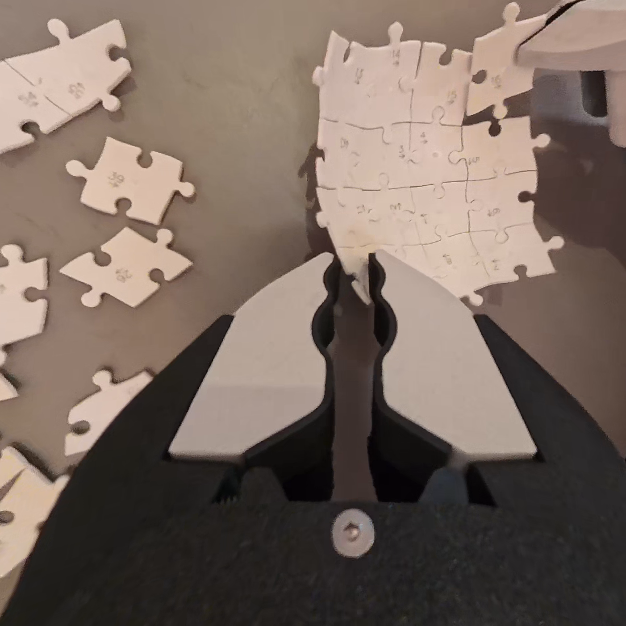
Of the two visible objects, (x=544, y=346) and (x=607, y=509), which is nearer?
(x=607, y=509)

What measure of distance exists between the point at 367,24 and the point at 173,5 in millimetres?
81

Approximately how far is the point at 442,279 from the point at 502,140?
0.066 metres

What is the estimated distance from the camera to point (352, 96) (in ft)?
0.429

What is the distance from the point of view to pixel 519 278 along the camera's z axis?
0.576 ft

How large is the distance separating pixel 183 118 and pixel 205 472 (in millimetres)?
136

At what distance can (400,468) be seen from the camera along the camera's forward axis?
75 mm

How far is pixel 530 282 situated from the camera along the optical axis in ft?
0.580

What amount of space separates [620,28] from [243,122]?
14.0 cm

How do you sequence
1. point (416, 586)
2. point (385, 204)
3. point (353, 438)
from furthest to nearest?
point (353, 438) > point (385, 204) > point (416, 586)

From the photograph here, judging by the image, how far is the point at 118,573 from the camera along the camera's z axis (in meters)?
0.052

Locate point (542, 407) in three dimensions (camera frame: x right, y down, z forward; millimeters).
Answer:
(46, 18, 67)

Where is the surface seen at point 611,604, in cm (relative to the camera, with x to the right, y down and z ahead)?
(3.6, 3.5, 4.1)

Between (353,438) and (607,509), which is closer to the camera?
(607,509)

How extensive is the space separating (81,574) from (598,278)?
237 millimetres

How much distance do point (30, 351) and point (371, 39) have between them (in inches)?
7.42

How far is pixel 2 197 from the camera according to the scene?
14.1 cm

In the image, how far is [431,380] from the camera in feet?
0.246

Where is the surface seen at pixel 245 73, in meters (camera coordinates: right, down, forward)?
(-0.027, -0.100, 0.147)

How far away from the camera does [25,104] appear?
136 millimetres

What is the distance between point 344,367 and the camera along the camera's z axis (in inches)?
6.55

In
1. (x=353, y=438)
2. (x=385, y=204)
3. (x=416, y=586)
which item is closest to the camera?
(x=416, y=586)

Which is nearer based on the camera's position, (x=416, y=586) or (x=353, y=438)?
(x=416, y=586)
